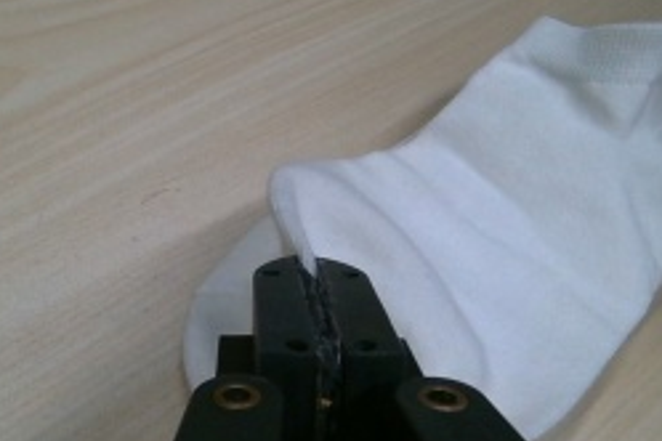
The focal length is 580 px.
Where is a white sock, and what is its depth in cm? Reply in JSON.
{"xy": [517, 224], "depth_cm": 16.6}
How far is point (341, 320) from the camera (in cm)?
8.6
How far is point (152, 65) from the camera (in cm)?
18.9
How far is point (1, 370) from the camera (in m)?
0.132
